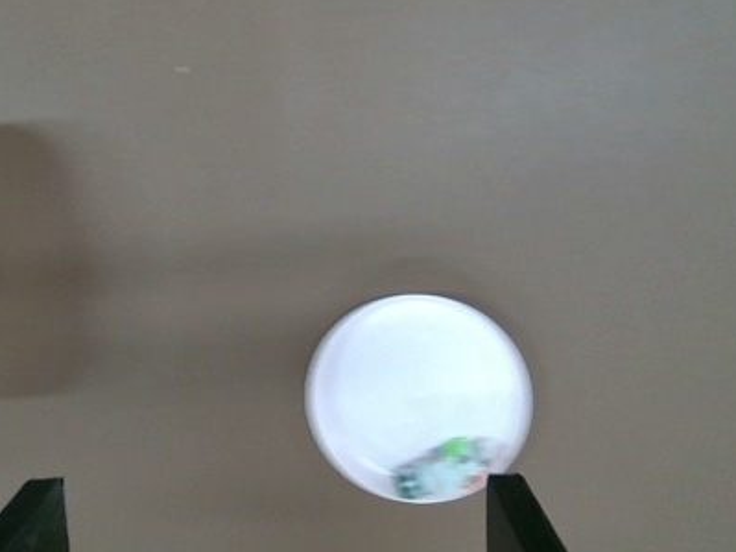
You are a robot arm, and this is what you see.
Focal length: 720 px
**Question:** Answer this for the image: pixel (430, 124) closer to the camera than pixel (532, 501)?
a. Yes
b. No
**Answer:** b

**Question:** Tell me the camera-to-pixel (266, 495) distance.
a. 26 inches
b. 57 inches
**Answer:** a

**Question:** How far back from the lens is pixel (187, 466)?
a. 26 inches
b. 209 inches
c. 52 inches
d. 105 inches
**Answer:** a

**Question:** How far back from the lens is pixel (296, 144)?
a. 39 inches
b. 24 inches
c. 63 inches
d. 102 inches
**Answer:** b

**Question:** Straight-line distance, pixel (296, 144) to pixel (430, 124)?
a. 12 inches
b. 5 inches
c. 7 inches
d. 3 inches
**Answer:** b

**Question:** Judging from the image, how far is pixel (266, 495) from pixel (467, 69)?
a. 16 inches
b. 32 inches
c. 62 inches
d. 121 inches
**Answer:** a

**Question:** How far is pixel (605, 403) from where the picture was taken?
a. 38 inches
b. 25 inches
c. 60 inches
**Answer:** b

